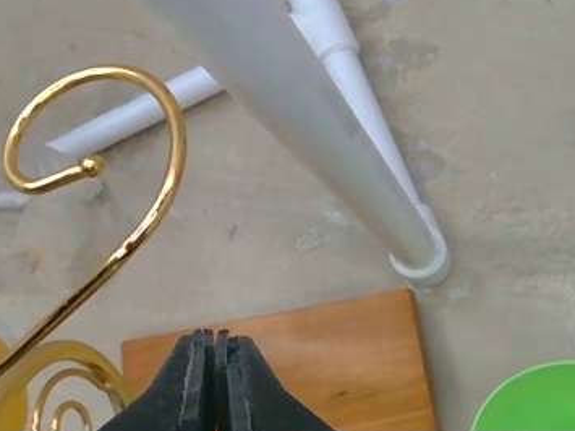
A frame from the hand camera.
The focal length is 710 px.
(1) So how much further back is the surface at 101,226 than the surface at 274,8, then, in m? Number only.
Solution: 0.391
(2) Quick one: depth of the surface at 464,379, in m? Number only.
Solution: 0.447
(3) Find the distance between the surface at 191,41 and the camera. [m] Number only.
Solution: 0.155
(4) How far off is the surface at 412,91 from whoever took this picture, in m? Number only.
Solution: 0.503
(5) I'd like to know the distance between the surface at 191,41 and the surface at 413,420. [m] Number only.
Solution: 0.325
